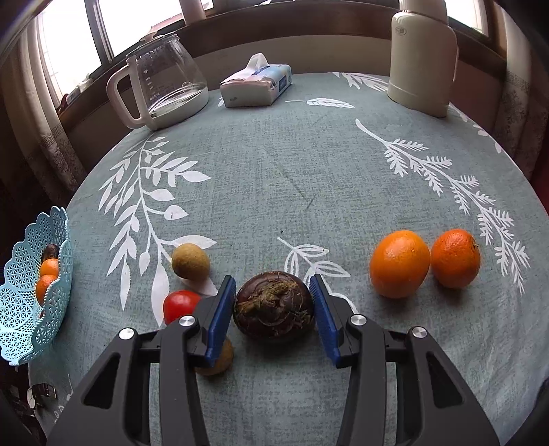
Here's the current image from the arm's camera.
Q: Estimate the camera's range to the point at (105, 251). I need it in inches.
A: 7 inches
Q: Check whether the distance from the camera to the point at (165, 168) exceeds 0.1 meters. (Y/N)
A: Y
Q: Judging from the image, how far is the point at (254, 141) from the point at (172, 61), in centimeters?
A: 27 centimeters
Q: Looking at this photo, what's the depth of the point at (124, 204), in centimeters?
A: 21 centimeters
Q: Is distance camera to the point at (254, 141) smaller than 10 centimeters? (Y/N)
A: N
